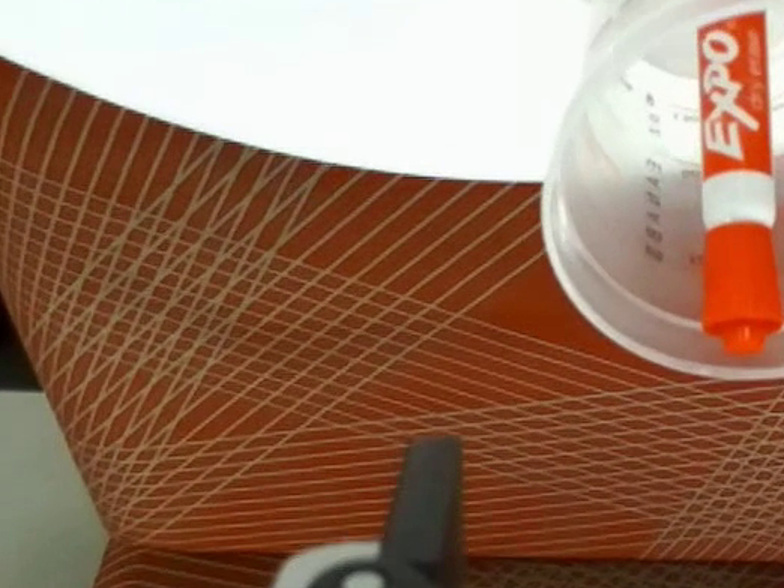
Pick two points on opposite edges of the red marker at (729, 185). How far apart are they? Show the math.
Real size ≈ 1.6 cm
Edges: (702, 187), (774, 182)
Size in pixels = √((774 − 702)² + (187 − 182)²) = 72 px
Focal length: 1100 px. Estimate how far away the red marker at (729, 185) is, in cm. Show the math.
Distance = focal length × real size / size in pixels = 1100 × 1.6 / 72 = 24.4 cm
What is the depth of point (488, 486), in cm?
84.1
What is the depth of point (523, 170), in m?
0.349
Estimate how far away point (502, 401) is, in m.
0.779
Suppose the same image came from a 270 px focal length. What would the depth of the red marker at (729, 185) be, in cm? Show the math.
Distance = focal length × real size / size in pixels = 270 × 1.6 / 72 = 6.0 cm
